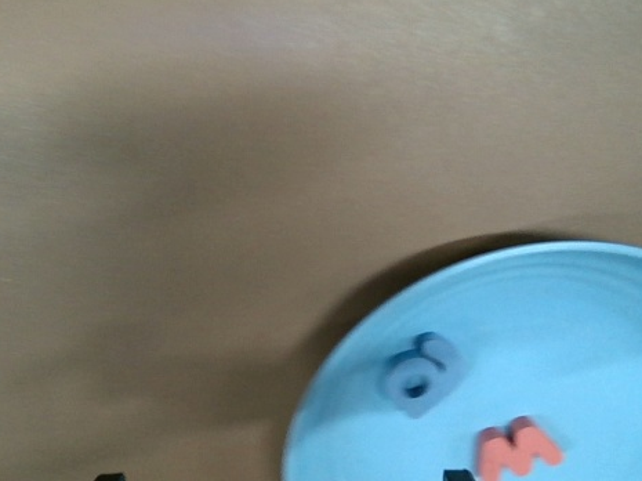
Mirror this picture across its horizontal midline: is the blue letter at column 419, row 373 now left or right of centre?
right
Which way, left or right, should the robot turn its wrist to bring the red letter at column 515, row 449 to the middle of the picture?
right
